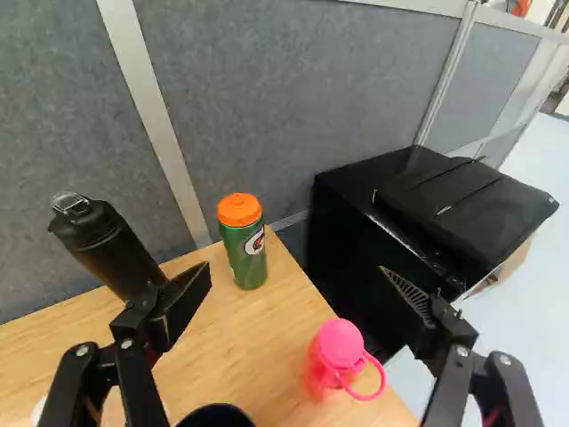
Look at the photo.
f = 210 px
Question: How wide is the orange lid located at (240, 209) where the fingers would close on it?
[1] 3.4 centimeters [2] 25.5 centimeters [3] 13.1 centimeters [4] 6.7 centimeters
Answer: 4

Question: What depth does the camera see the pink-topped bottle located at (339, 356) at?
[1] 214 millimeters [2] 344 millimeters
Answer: 1

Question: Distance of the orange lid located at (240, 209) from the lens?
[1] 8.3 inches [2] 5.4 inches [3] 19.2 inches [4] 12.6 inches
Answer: 4

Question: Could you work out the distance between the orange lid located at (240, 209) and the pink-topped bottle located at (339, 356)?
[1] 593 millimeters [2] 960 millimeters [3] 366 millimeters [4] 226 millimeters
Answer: 4

